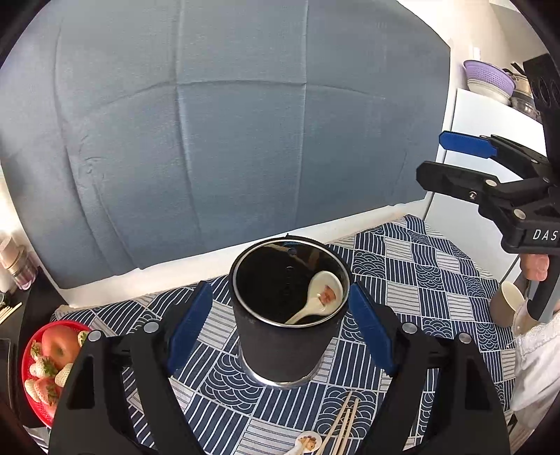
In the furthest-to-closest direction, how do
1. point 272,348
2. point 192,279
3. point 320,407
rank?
1. point 192,279
2. point 320,407
3. point 272,348

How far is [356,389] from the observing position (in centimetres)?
21.2

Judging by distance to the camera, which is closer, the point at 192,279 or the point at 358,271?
the point at 192,279

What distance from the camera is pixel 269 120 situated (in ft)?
1.035

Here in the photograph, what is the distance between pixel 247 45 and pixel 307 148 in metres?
0.213

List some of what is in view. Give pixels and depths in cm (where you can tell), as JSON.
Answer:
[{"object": "black metal-rimmed utensil holder", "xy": [285, 344], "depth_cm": 14.7}, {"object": "grey cloth", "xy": [228, 133], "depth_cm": 30.0}, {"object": "beige cup", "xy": [507, 304]}]

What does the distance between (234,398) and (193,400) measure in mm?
54

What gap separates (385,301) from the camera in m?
0.336

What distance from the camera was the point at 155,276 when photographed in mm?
355

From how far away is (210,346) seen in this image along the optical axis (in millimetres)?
262

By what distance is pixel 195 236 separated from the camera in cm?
37.9

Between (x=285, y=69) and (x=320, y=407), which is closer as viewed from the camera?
(x=320, y=407)

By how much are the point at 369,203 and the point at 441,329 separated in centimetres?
38.0

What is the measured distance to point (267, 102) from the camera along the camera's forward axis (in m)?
0.297

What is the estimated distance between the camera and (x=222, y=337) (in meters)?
0.276

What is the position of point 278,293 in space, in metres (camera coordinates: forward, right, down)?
(0.234, 0.000, 0.074)

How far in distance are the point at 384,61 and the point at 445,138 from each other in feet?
1.137

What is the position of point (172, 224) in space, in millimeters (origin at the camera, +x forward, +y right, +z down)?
(343, -184, -7)
